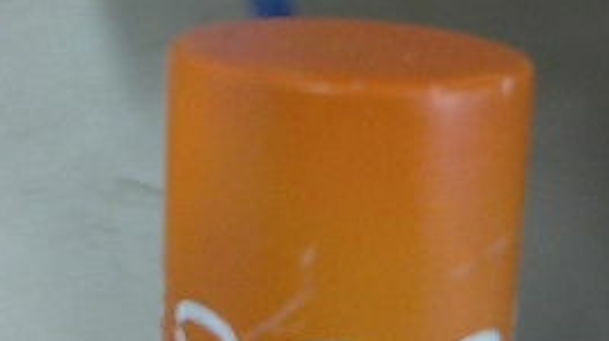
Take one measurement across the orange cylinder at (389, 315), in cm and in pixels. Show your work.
True size ≈ 4.3 cm
Edge pixels: (166, 308), (516, 319)
Size in the image = √((516 − 166)² + (319 − 308)²) = 350 px
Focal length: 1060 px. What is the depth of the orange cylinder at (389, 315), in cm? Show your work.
Depth = focal length × true size ÷ size in the image = 1060 × 4.3 ÷ 350 = 13.0 cm
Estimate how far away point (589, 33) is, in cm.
25.7
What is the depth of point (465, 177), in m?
0.120
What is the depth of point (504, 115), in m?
0.122
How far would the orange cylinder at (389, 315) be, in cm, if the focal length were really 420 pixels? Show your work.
Depth = focal length × true size ÷ size in the image = 420 × 4.3 ÷ 350 = 5.2 cm
